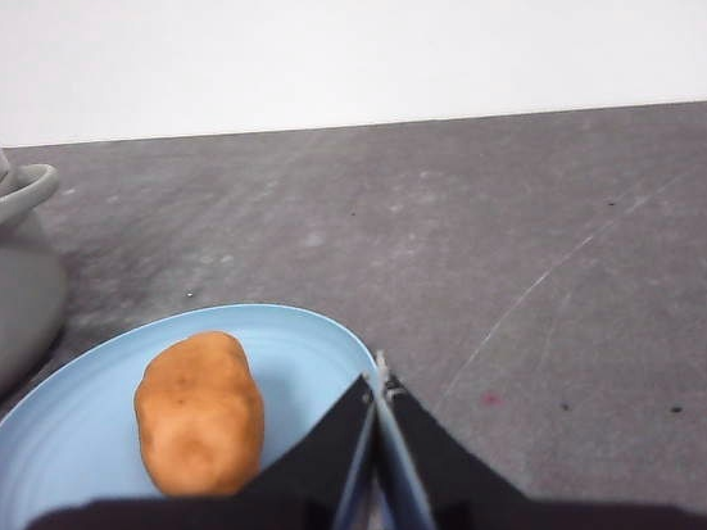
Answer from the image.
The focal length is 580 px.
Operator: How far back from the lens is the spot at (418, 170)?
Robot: 24 inches
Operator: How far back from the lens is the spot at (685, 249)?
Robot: 16 inches
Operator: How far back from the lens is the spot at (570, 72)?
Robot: 27 inches
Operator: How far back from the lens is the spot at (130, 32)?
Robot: 31 inches
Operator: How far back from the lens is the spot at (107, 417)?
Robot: 13 inches
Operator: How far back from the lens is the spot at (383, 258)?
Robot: 18 inches
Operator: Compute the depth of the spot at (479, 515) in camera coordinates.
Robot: 2 inches
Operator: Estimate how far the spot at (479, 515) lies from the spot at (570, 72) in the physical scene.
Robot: 29 inches
